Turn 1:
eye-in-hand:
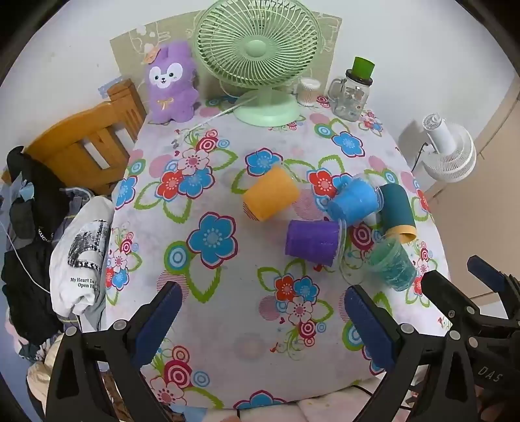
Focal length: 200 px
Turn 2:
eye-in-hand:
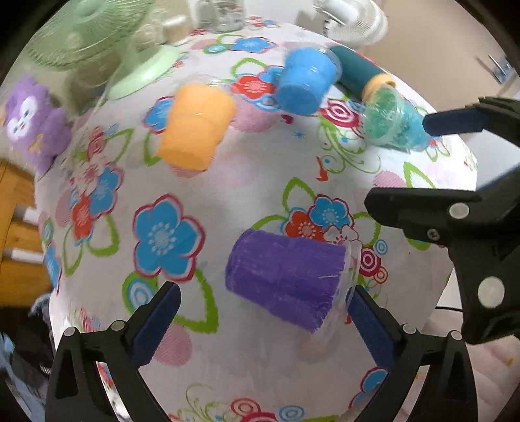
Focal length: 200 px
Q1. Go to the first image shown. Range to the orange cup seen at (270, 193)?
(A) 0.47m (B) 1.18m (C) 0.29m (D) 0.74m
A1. C

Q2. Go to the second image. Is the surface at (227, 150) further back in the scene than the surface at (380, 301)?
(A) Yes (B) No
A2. A

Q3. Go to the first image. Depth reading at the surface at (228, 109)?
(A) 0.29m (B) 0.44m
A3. B

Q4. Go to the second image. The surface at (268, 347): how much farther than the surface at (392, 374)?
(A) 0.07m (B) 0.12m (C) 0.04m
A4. B

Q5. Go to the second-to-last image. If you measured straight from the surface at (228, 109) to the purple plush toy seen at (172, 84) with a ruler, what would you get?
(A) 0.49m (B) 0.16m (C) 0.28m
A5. B

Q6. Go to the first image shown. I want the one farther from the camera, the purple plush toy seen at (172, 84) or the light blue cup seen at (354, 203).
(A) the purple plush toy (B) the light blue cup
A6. A

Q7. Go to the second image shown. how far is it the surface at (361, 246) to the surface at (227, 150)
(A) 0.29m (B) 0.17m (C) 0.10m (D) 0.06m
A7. B

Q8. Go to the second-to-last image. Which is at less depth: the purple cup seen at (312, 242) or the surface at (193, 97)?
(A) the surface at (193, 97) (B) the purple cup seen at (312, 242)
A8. B

